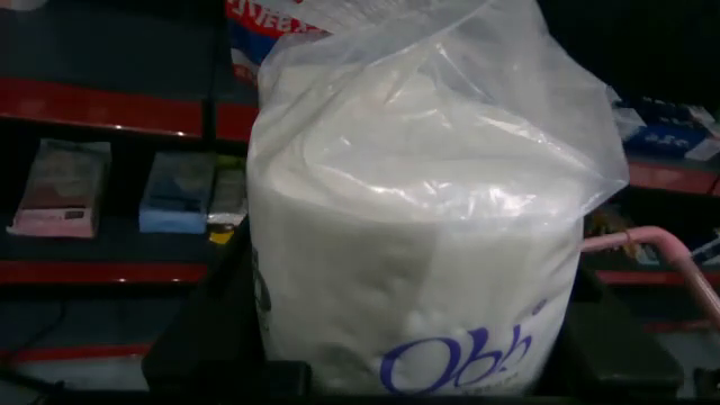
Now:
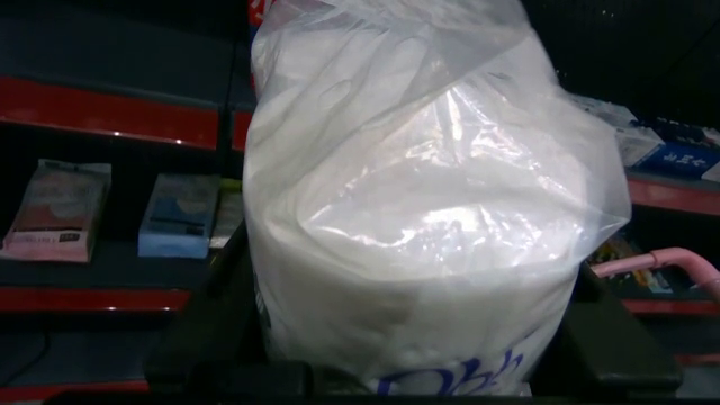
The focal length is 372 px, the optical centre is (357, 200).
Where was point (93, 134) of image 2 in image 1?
[85, 127]
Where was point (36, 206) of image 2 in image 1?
[41, 185]
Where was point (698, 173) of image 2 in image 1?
[680, 153]
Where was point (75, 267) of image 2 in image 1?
[82, 242]
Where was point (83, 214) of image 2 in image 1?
[86, 192]
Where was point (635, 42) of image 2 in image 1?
[631, 15]
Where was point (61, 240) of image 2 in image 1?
[67, 217]
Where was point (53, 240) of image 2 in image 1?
[59, 217]
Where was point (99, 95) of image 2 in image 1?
[87, 89]
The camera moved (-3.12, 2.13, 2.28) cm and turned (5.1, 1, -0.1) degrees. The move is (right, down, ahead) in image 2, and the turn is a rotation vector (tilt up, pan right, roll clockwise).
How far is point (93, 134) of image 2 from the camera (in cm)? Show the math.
In image 1: (85, 127)
Lens distortion: small
With the camera's turn undone = (85, 127) rotated by (-5.1, -1, 0.1) degrees = (79, 160)
Shift in y = 160 - 134 = 26 px
Pixels from centre = 160 - 200 = -40 px
Depth = (focal length × move down - pixels from centre × move ahead) / shift = (372 × 2.13 - (-40) × 2.28) / 26 = (792.36 - (-91.2)) / 26 = 883.56 / 26 = 34.0 cm
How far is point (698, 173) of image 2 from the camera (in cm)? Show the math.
In image 1: (680, 153)
Lens distortion: small
With the camera's turn undone = (680, 153) rotated by (-5.1, -1, 0.1) degrees = (667, 187)
Shift in x = 667 - 698 = -31 px
Pixels from centre = 667 - 357 = 310 px
Depth = (focal length × move right - pixels from centre × move ahead) / shift = (372 × (-3.12) - 310 × 2.28) / (-31) = (-1160.64 - 706.8) / (-31) = -1867.44 / (-31) = 60.2 cm
